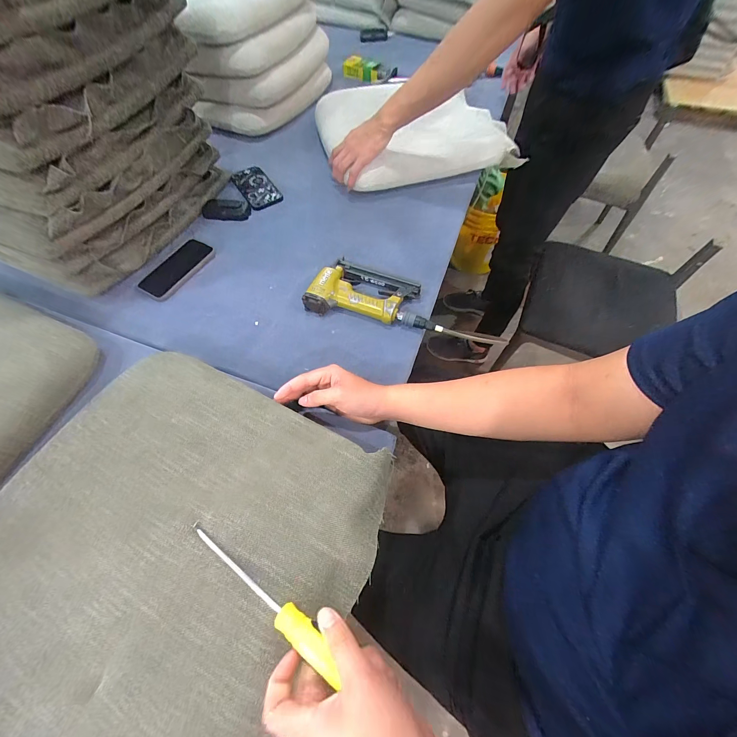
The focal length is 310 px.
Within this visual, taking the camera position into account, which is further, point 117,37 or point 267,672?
point 117,37

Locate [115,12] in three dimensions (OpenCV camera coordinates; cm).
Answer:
(-38.8, -54.5, 47.7)

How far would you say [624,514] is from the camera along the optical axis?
276 millimetres

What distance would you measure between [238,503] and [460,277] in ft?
5.202

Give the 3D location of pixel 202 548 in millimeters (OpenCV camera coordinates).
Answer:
(-188, 205, 353)

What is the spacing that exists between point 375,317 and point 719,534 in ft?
1.580

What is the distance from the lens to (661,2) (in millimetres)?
579

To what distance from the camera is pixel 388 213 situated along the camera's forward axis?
753 mm

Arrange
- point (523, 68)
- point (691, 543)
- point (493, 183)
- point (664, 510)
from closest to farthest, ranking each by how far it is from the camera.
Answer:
point (691, 543), point (664, 510), point (523, 68), point (493, 183)

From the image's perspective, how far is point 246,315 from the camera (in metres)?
0.615

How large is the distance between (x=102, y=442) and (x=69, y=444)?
0.150 ft

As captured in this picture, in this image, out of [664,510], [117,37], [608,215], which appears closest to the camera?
[664,510]

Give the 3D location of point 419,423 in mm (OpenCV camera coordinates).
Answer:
(76, 83, 467)

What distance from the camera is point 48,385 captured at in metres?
0.484

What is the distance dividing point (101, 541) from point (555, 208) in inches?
45.93

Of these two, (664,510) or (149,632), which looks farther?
(149,632)

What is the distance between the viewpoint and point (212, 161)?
2.518ft

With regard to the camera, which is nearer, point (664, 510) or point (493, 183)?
point (664, 510)

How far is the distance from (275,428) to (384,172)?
649 millimetres

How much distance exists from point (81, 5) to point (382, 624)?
3.314ft

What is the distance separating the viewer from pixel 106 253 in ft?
1.955

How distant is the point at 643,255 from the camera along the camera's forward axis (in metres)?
1.905

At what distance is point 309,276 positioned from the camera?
66.6cm
